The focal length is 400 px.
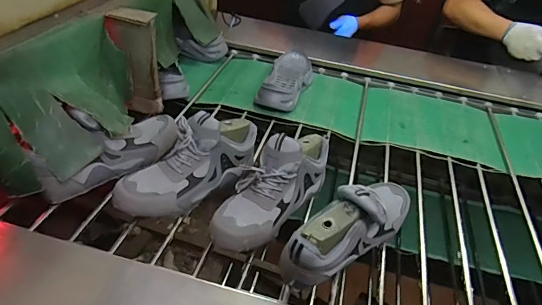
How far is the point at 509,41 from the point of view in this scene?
1.276 m

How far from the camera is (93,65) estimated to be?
769mm

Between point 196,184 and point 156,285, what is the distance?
200 mm

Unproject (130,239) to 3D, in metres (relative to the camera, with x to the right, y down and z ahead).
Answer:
(-0.323, 0.201, 0.916)

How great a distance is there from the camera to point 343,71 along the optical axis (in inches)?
47.62

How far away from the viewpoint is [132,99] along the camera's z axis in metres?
0.888

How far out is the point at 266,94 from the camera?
38.51 inches

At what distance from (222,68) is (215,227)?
0.679m

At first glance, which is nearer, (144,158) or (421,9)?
(144,158)

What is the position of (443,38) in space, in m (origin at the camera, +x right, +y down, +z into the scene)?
(0.775, -0.514, 1.786)

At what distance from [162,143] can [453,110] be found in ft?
2.567

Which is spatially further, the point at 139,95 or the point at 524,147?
the point at 524,147

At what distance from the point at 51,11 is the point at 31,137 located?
8.63 inches

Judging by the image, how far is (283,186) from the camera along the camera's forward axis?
65.6 centimetres

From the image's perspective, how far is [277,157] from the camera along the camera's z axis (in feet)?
2.175

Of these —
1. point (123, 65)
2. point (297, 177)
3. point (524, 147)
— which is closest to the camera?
point (297, 177)

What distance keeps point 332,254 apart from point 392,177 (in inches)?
33.36

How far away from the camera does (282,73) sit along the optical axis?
1110 millimetres

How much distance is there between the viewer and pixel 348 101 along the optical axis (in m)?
1.088

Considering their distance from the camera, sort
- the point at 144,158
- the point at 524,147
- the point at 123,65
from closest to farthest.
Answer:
the point at 144,158
the point at 123,65
the point at 524,147

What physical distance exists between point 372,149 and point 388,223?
0.714 m

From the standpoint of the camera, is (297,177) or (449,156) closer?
(297,177)

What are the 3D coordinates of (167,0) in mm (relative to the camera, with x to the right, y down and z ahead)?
(-269, -393, 1030)
